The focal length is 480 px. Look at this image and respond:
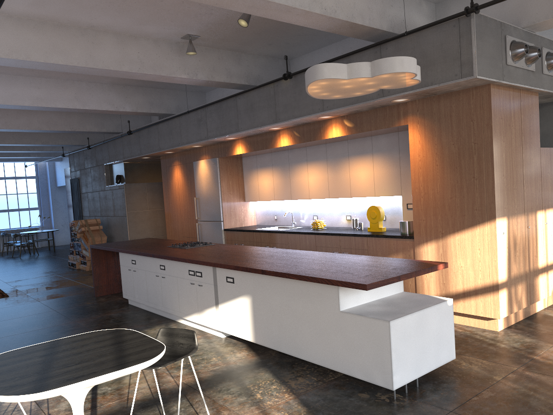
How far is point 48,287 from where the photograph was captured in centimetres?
1010

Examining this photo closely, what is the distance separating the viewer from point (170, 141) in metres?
9.73

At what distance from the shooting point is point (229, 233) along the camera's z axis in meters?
9.27

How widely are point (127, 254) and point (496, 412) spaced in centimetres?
600

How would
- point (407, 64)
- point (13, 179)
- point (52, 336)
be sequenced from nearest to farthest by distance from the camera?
point (407, 64), point (52, 336), point (13, 179)

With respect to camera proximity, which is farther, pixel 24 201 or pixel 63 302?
pixel 24 201

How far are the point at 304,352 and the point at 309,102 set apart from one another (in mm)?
3477

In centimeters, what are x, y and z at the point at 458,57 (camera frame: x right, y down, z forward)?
(163, -162, 482)

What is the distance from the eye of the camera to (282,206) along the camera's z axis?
9.20 metres

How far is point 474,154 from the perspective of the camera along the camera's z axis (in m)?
5.29

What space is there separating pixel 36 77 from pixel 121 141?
3.42m

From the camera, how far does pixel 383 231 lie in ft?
22.4

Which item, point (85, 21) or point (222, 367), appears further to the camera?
point (85, 21)

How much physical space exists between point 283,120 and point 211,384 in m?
3.97

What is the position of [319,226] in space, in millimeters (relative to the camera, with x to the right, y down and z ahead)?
(381, 144, 7884)

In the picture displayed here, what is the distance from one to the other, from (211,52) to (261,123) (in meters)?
1.31

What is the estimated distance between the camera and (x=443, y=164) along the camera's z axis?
560cm

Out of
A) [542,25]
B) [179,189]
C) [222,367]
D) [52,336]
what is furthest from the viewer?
[179,189]

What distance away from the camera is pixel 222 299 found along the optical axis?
18.3 ft

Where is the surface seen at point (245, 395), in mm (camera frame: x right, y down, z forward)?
(-438, 1519, 4088)

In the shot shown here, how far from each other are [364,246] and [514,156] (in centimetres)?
224

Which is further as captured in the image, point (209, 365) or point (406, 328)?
point (209, 365)

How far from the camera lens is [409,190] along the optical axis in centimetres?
667
